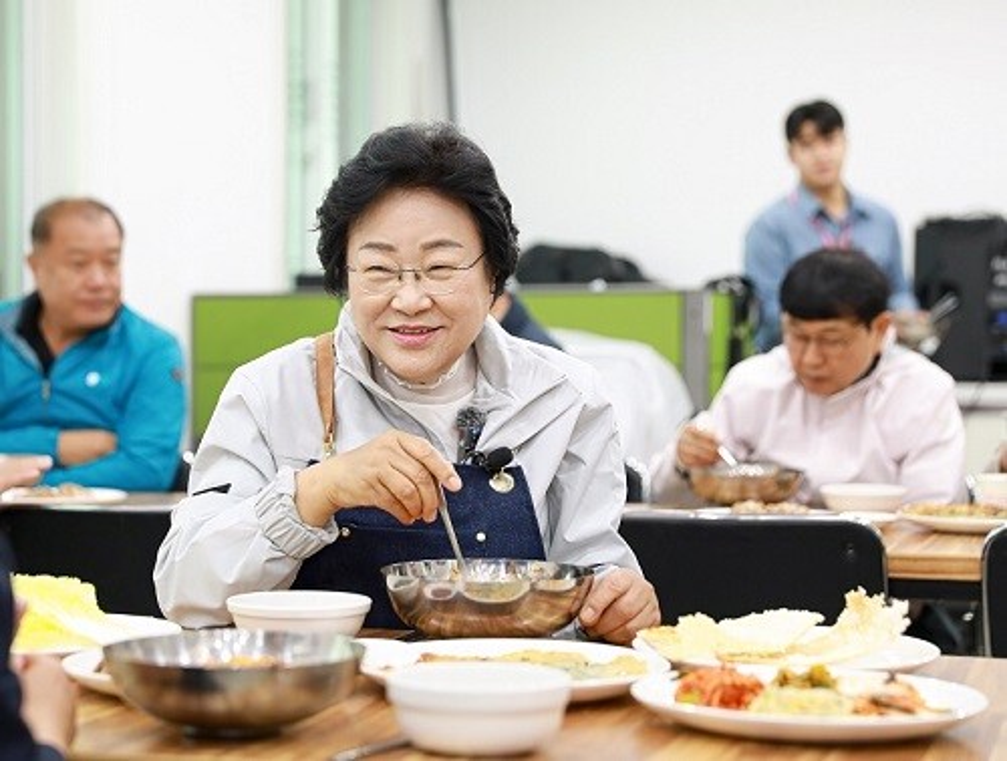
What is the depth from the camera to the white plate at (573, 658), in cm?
191.4
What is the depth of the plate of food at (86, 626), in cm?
197.9
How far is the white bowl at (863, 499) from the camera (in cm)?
376.0
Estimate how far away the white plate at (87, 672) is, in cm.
177.4
